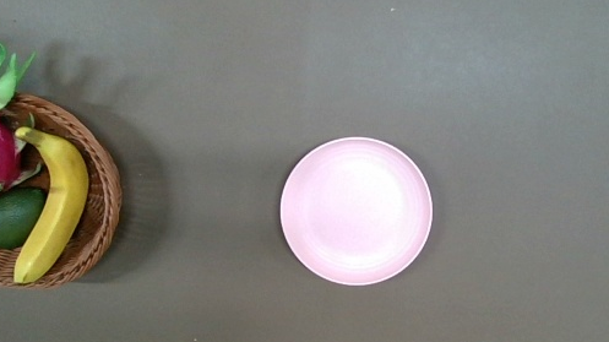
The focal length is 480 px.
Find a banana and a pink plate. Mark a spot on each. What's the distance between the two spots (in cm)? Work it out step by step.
Banana: pixel (69, 183), depth ≈ 58.2 cm
Pink plate: pixel (355, 201), depth ≈ 63.0 cm
Offset in the image plane ≈ 35.5 cm
Depth offset = 63.0 - 58.2 = 4.8 cm
Total distance = √(offset in the image plane² + depth offset²) = √(35.5² + 4.8²) = 35.8 cm
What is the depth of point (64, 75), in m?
0.616
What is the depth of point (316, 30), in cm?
60.0
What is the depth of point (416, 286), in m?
0.655
